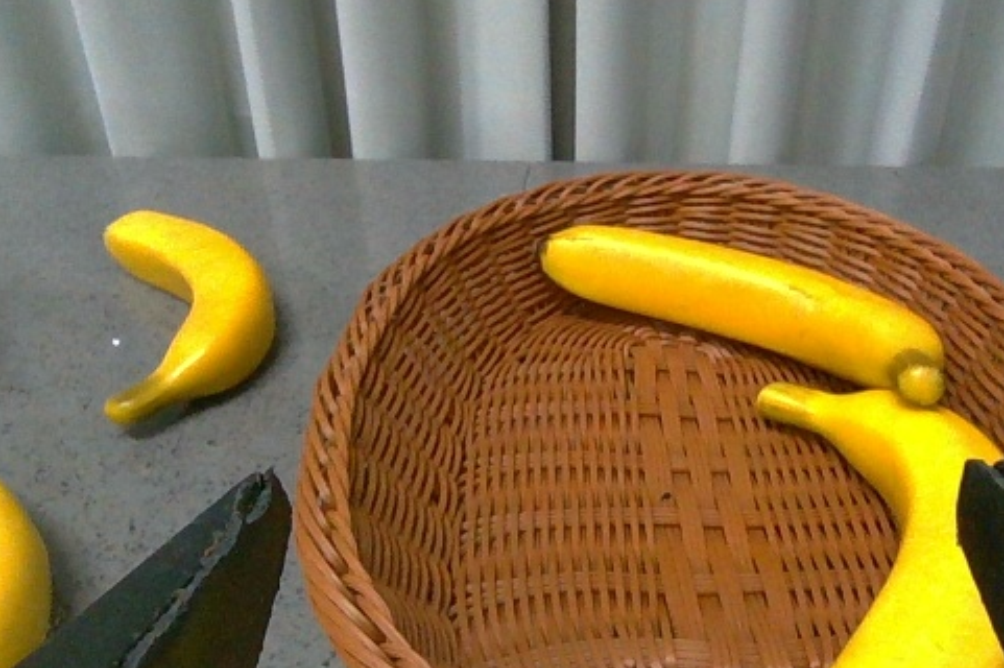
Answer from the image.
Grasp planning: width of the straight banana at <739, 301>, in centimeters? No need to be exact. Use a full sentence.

The span of the straight banana at <739, 301> from edge to edge is 4 centimeters.

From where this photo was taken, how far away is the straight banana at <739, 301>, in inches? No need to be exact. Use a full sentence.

Along the camera's viewing axis, the straight banana at <739, 301> is 14 inches out.

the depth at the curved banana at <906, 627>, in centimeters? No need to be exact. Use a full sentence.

The curved banana at <906, 627> has a depth from the camera of 22 centimeters.

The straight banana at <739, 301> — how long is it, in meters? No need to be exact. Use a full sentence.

End to end, the straight banana at <739, 301> spans about 0.18 meters.

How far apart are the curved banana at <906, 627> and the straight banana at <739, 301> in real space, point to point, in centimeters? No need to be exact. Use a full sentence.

The straight banana at <739, 301> lies at a distance from the curved banana at <906, 627> of about 17 centimeters.

